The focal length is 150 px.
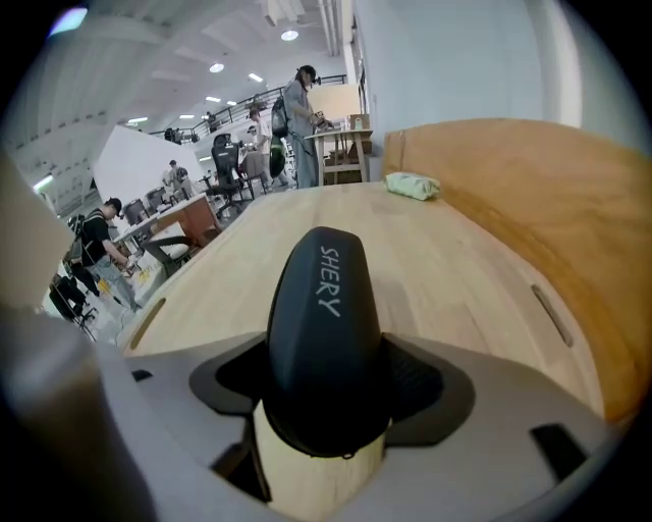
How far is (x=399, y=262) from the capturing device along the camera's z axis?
0.709ft

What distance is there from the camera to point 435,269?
0.636 ft

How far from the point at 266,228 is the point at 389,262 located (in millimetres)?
297

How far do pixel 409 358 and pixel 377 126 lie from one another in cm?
208.6

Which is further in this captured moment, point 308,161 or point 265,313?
point 308,161

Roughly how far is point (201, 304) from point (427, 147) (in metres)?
0.86

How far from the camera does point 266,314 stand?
0.18 meters

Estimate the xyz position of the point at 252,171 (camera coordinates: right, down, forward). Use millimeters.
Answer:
(-1140, -1339, 2104)

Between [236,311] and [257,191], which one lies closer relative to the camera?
[236,311]

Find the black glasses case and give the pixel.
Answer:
[324, 316]

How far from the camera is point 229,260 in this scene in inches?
11.14

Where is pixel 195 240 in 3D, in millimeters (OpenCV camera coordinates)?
(-1380, -180, 1347)

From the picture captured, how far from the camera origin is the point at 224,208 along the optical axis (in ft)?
7.00

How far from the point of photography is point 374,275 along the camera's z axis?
0.20m

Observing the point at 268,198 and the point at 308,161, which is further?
the point at 308,161

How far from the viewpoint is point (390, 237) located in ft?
0.89

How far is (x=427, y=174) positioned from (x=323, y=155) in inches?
39.77

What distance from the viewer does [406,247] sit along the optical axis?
0.24 m
